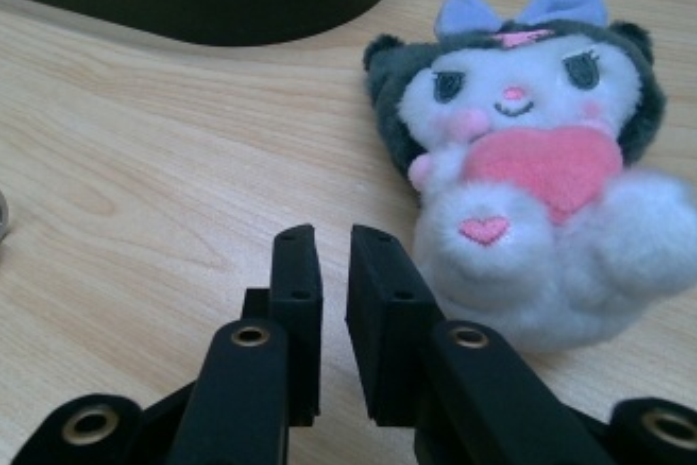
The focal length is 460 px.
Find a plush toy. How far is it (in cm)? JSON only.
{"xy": [564, 232], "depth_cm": 8.9}
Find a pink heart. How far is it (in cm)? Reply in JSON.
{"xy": [483, 230], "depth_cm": 8.8}
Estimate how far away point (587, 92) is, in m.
0.111
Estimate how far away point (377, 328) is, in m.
0.077
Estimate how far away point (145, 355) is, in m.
0.131
